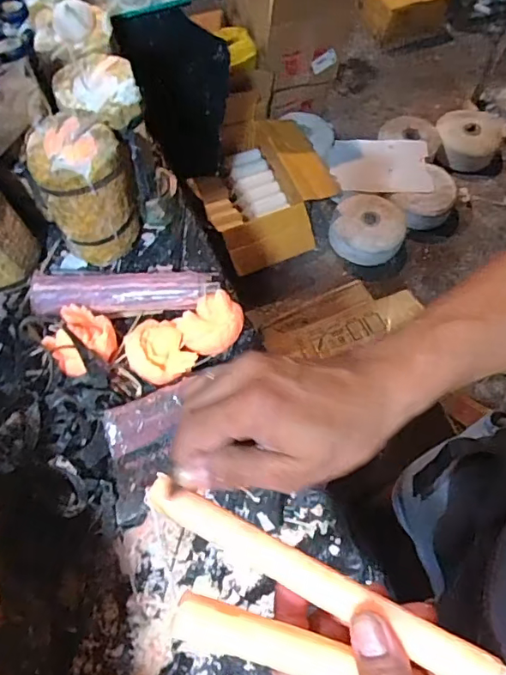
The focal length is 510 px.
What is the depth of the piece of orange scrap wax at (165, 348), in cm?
55.9
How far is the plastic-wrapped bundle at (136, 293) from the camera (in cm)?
59.6
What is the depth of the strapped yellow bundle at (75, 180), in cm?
58.7
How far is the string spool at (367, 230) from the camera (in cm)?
151.8
